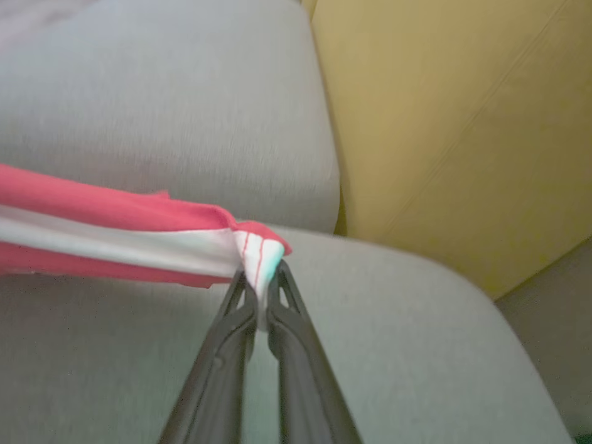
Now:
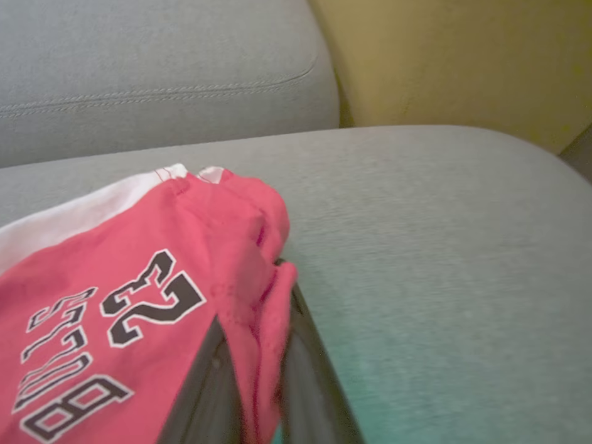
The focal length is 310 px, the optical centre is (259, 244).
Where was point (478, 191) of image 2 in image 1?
[424, 311]
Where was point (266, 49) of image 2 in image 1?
[295, 163]
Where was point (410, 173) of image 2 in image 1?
[381, 286]
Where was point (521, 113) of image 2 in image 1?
[472, 259]
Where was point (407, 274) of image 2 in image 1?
[365, 356]
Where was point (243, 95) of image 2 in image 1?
[270, 191]
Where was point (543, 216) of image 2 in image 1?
[465, 341]
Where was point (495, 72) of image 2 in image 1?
[455, 226]
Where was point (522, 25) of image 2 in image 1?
[477, 201]
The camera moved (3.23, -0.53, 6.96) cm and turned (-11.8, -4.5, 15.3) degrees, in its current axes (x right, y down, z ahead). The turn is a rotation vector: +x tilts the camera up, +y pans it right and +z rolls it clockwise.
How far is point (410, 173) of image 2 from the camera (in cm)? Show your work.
Match in image 1: (381, 286)
Lens distortion: small
Without the rotation = (381, 286) rotated by (11.8, 4.5, -15.3) degrees = (409, 185)
Parallax in y = 185 - 173 = 12 px
Pixels from centre = 185 - 244 = -59 px
Depth = (focal length · move down - pixels from centre · move ahead) / parallax = (310 · (-0.53) - (-59) · 6.96) / 12 = (-164.3 - (-410.64)) / 12 = 246.34 / 12 = 20.5 cm
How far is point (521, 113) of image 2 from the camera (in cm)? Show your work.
Match in image 1: (472, 259)
Lens distortion: too large to triangulate
Depth by eye ≈ 33.3 cm
